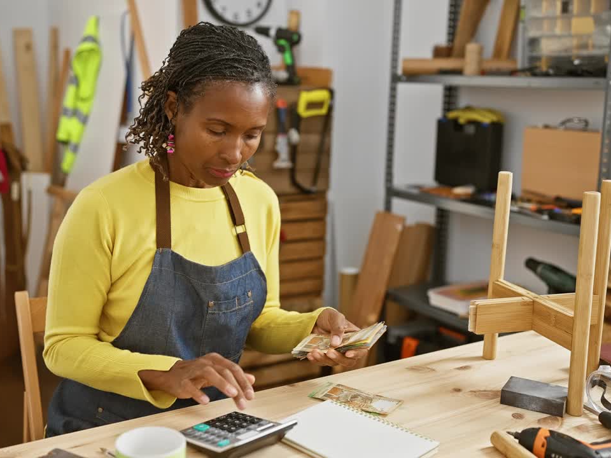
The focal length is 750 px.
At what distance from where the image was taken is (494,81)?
3.02m

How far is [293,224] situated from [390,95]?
0.78 m

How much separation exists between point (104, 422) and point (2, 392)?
2277 mm

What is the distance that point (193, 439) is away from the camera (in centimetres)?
124

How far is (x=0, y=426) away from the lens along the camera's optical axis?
3.23 m

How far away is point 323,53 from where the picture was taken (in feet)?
13.2

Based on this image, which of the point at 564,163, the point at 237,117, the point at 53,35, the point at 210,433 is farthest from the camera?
the point at 53,35

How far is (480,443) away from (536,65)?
2.05 m

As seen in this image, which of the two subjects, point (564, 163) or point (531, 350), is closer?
point (531, 350)

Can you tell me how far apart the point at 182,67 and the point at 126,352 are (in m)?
0.60

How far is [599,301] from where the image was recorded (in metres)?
1.45

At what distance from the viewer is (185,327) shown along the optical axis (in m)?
1.64

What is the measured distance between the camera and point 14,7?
4617 mm

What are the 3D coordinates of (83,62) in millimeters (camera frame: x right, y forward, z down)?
(-1210, 4039, -912)

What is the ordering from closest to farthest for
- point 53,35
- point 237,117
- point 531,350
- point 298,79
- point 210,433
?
point 210,433
point 237,117
point 531,350
point 298,79
point 53,35

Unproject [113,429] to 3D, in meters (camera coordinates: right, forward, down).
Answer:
(-0.34, 1.31, 0.35)

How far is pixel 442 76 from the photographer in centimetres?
325

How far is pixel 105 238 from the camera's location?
5.06 feet

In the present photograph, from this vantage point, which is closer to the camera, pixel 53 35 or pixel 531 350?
pixel 531 350

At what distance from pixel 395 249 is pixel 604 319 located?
48.2 inches

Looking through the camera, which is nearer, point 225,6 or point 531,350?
point 531,350

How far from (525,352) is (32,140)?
373 centimetres

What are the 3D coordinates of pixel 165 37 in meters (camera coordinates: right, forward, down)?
(-0.70, 3.73, -0.96)
